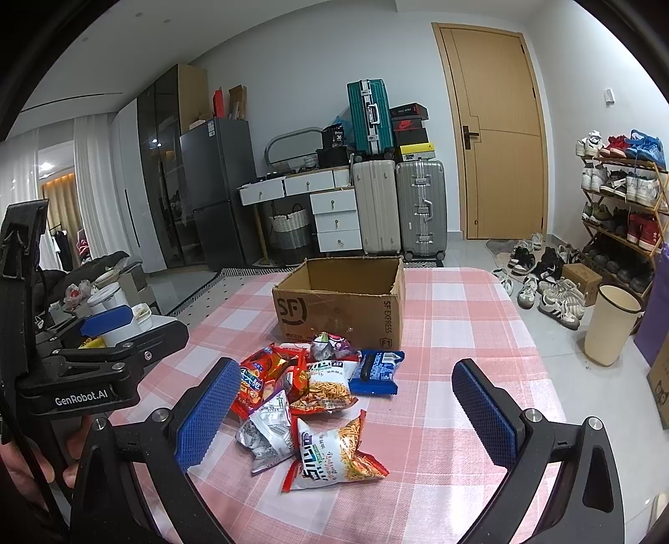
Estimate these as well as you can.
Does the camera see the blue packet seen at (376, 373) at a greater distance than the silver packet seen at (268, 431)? Yep
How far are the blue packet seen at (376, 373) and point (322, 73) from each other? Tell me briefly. Somewhere around 268.1 centimetres.
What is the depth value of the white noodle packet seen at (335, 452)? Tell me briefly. Around 20.7 centimetres.
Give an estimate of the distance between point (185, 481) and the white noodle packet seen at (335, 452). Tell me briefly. About 19.9 centimetres, straight-line.
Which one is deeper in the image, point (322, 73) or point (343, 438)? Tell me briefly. Point (322, 73).
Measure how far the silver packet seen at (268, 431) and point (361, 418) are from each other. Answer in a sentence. My estimate is 9.8 centimetres.
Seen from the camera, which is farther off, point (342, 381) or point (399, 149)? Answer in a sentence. Point (399, 149) is deeper.
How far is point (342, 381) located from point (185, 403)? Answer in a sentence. I'd say 24.4 centimetres.
